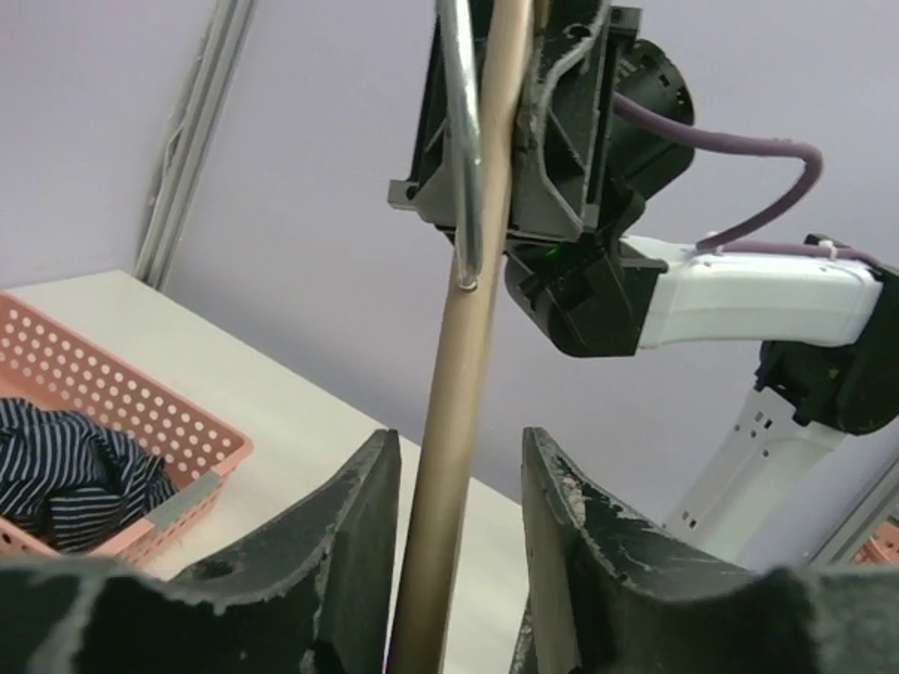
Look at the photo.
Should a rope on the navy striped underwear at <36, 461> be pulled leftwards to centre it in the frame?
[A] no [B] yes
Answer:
A
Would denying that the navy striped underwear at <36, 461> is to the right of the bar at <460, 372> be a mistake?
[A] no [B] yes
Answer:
A
